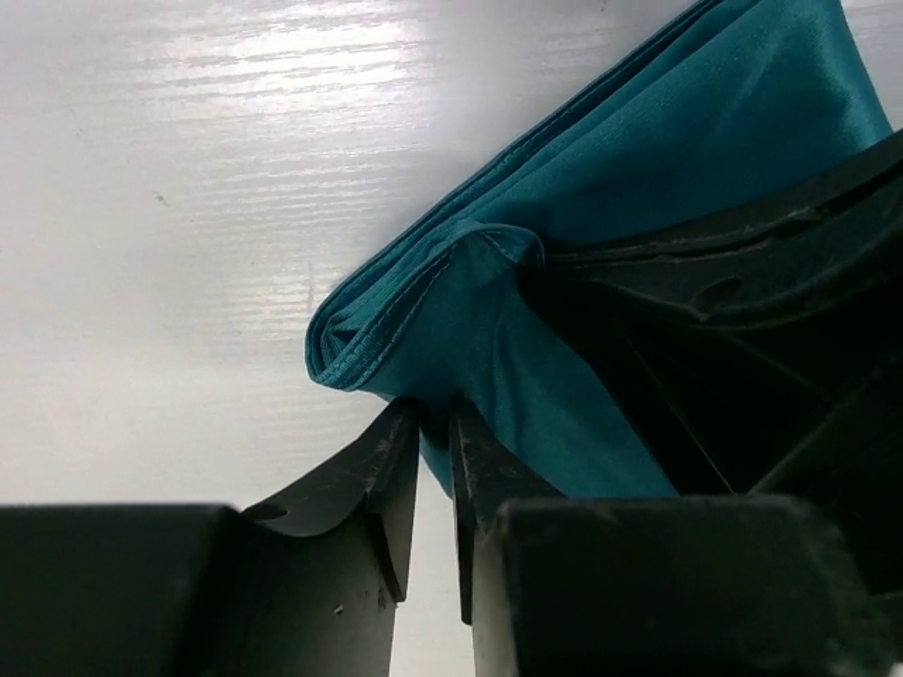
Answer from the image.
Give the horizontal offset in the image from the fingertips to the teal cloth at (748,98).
7.7 centimeters right
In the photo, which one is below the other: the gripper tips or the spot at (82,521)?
the spot at (82,521)
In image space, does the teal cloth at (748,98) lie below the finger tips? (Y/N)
N
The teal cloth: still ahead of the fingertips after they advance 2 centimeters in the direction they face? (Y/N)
Y
